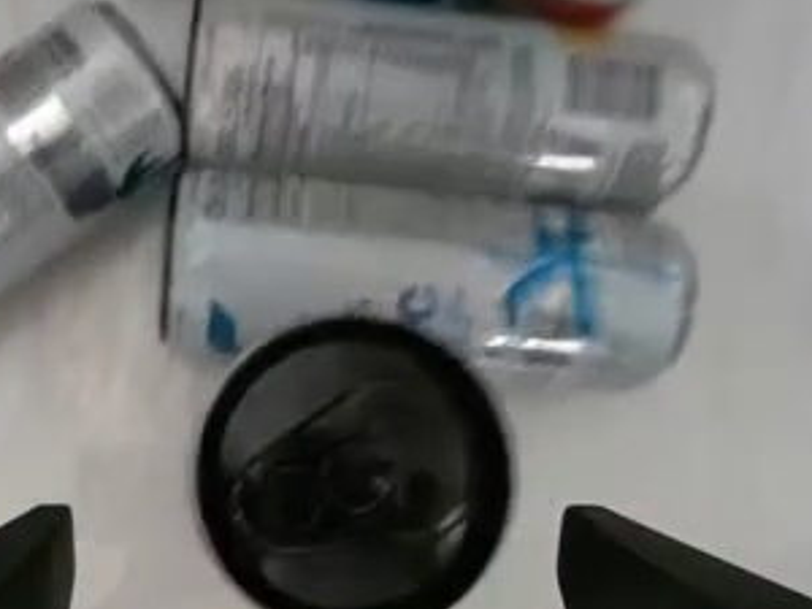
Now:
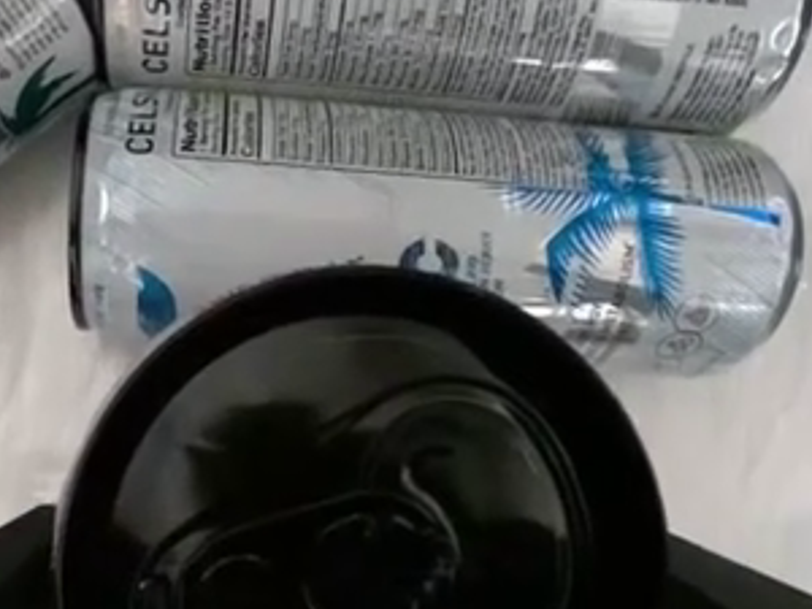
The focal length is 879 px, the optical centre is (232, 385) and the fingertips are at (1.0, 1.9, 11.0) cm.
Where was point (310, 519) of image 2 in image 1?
[324, 450]
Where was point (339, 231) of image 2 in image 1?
[357, 278]
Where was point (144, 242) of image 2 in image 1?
[216, 283]
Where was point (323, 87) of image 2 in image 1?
[348, 173]
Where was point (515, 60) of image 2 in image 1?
[488, 157]
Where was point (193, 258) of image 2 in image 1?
[250, 295]
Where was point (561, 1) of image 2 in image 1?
[522, 116]
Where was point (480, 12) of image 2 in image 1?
[463, 122]
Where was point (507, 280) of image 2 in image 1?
[475, 318]
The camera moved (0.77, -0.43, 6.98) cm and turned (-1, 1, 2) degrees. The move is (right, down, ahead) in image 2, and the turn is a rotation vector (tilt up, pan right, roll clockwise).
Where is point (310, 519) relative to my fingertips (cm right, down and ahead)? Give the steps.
In image 1: (324, 450)
Lens distortion: small
With the camera's turn undone = (324, 450) rotated by (1, -1, -2) degrees = (310, 432)
Parallax in y = 432 - 519 = -87 px
Pixels from centre = 432 - 385 = 47 px
Depth = (focal length * move down - pixels from centre * move ahead) / parallax = (879 * (-0.43) - 47 * 6.98) / (-87) = (-377.97 - 328.06) / (-87) = -706.03 / (-87) = 8.1 cm
Right of the camera = (x - centre x) * depth / focal length = (310 - 232) * 8.1 / 879 = 0.7 cm
Down from the camera = (y - centre y) * depth / focal length = (519 - 385) * 8.1 / 879 = 1.2 cm
From the fingertips = (right, down, depth) - fingertips = (0.7, 1.2, 8.1) - (1.0, 1.9, 11.0) = (-0.3, -0.7, -2.9) cm
Would closing now pinch that exact spot? maybe
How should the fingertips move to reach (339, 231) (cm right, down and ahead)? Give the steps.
In image 1: (357, 278)
Lens distortion: small
With the camera's turn undone = (357, 278) rotated by (1, -1, -2) degrees = (338, 259)
Parallax in y = 259 - 231 = 28 px
Pixels from centre = 259 - 385 = -126 px
Depth = (focal length * move down - pixels from centre * move ahead) / parallax = (879 * (-0.43) - (-126) * 6.98) / 28 = (-377.97 - (-879.48)) / 28 = 501.51 / 28 = 17.9 cm
Right of the camera = (x - centre x) * depth / focal length = (339 - 232) * 17.9 / 879 = 2.2 cm
Down from the camera = (y - centre y) * depth / focal length = (231 - 385) * 17.9 / 879 = -3.1 cm
From the fingertips = (right, down, depth) - fingertips = (2.2, -3.1, 17.9) - (1.0, 1.9, 11.0) = (1.2, -5.0, 6.9) cm
Would closing now pinch that exact spot? no
